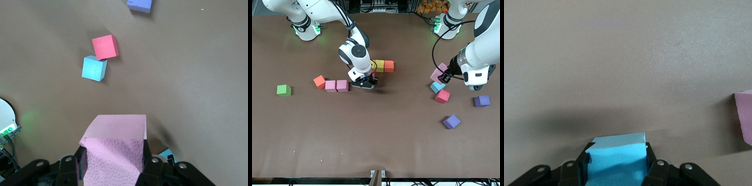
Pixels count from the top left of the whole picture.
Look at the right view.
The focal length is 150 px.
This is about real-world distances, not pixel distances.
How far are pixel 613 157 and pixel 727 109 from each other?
142mm

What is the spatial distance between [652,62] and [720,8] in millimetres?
98

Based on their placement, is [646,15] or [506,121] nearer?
[646,15]

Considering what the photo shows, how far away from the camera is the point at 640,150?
4.91 inches

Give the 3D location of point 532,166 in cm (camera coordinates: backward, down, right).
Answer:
(-20.0, 9.8, -13.0)

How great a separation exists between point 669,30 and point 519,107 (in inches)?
8.42

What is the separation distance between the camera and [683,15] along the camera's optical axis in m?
0.173

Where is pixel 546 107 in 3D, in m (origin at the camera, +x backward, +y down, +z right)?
(-0.193, 0.018, -0.107)

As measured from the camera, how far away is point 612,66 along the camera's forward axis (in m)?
0.183

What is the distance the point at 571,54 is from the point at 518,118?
11.2 cm

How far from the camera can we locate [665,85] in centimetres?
17.9

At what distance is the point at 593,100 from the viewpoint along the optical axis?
0.187 m

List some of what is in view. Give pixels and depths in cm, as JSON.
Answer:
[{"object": "light blue block", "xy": [618, 141], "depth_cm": 14.6}]

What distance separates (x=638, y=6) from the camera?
176 millimetres

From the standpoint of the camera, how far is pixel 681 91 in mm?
178

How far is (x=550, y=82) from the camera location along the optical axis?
19.1 cm
